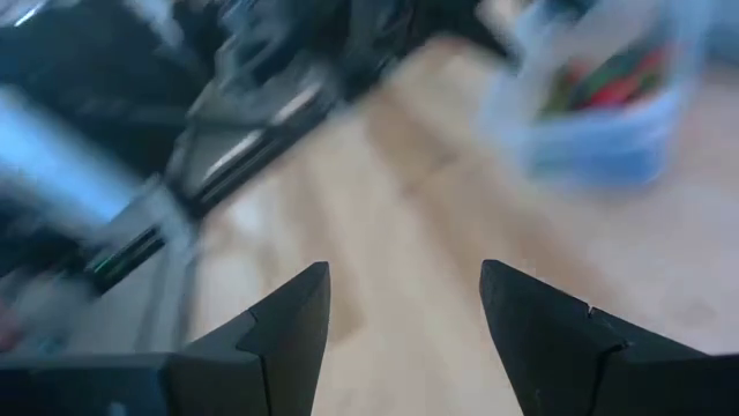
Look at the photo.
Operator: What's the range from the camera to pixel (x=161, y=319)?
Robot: 52.3 cm
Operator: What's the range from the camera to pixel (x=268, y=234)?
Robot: 51.0 cm
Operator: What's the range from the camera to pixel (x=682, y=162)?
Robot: 26.2 cm
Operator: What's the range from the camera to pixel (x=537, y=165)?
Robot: 28.3 cm
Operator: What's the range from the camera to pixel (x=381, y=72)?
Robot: 60.5 cm
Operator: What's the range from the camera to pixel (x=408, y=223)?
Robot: 37.5 cm
